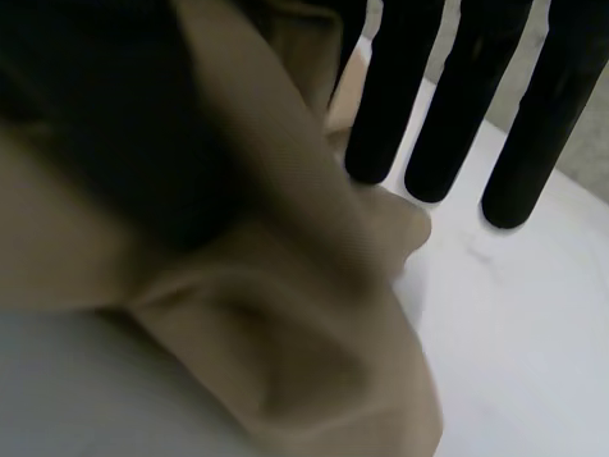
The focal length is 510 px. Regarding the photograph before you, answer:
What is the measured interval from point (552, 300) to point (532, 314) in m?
0.035

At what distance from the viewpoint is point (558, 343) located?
24.7 centimetres

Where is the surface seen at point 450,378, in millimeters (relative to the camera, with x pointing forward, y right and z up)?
(188, 56, -57)

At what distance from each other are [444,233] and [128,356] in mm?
197

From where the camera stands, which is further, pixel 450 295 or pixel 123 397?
pixel 450 295

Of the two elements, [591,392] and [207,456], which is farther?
[591,392]

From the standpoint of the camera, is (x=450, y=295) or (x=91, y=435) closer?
(x=91, y=435)

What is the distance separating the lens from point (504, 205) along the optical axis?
0.127 metres

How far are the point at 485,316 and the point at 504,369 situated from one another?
3.1 centimetres

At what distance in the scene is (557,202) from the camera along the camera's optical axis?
18.50 inches

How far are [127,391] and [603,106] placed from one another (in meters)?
0.624

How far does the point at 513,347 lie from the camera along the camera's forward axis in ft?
0.738

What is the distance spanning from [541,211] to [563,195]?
128 millimetres

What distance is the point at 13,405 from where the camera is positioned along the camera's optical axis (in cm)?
11.2

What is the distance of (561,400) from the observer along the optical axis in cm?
21.1

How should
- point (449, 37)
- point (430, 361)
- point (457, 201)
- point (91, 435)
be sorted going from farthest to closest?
point (449, 37)
point (457, 201)
point (430, 361)
point (91, 435)

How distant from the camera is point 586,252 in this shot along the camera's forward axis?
0.388 m

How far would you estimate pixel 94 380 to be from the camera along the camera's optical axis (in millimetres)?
124

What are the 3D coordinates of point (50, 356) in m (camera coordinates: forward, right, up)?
(0.123, -0.061, -0.031)

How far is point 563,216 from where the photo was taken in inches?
17.45

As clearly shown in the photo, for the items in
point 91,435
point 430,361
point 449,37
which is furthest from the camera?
point 449,37

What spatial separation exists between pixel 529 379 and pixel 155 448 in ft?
0.536

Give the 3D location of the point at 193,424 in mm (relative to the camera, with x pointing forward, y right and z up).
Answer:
(127, -28, -49)
